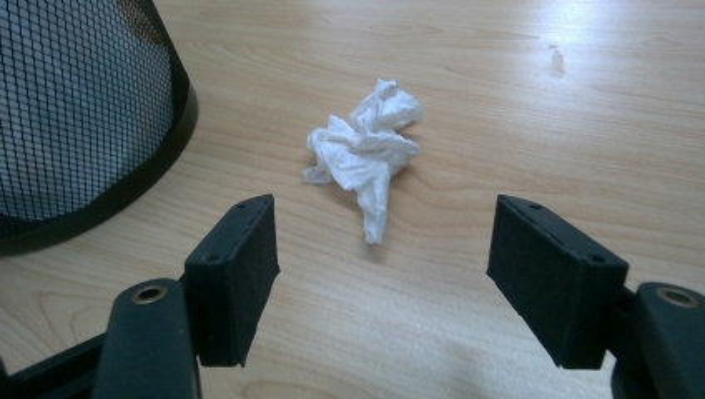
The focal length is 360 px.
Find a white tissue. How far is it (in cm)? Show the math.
Position in the image: (361, 150)
Edges: (311, 133), (397, 169)
Apparent size = √((397 − 311)² + (169 − 133)²) = 93 px
Real size ≈ 5.1 cm
Depth = focal length × real size ÷ apparent size = 360 × 5.1 ÷ 93 = 19.7 cm
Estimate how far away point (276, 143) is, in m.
0.231
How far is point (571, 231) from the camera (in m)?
0.078
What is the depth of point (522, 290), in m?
0.087
